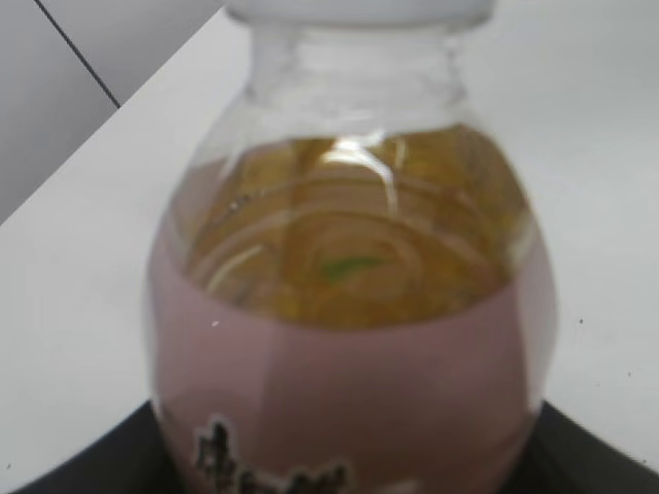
how much further back is pixel (113, 357) compared to pixel (556, 423)
Measure in mm. Number only. Answer: 201
Which one is farther, camera-wise: pixel (104, 349) or pixel (200, 474)? Answer: pixel (104, 349)
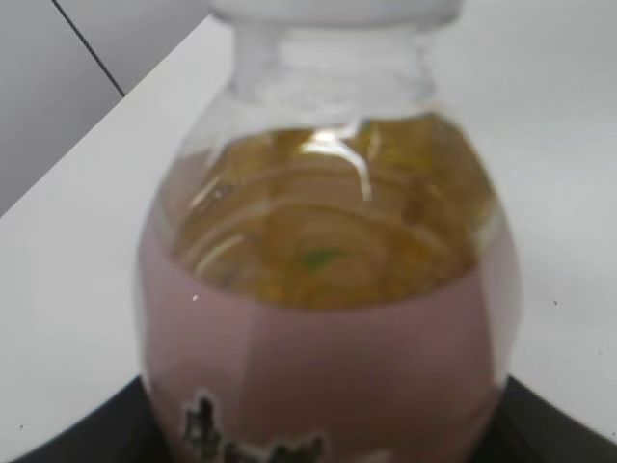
how much further back is pixel (54, 184) compared to pixel (602, 78)
Measure in mm. Number only. Answer: 111
Which one is farther, camera-wise: pixel (161, 206) or pixel (528, 370)? Answer: pixel (161, 206)
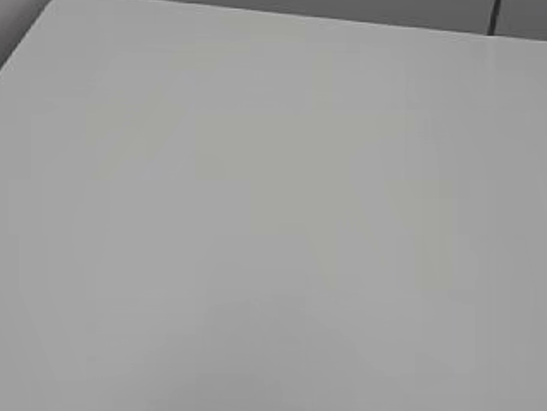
how much further back is pixel (59, 72) compared to pixel (362, 199)
Measure in mm. Number only. Answer: 104
Which one is farther, camera-wise: pixel (266, 19) or pixel (460, 209)? Answer: pixel (266, 19)
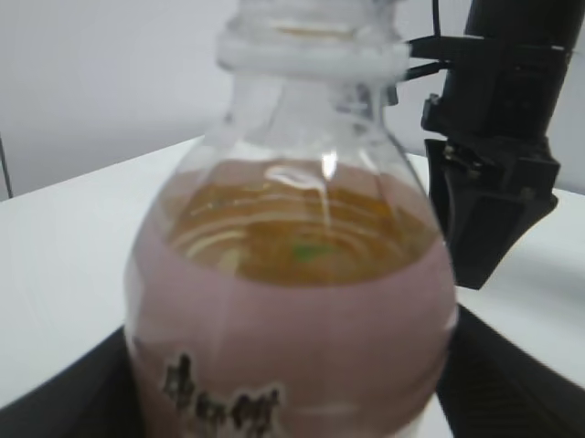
Which one is farther, camera-wise: pixel (1, 149) or pixel (63, 196)? Answer: pixel (1, 149)
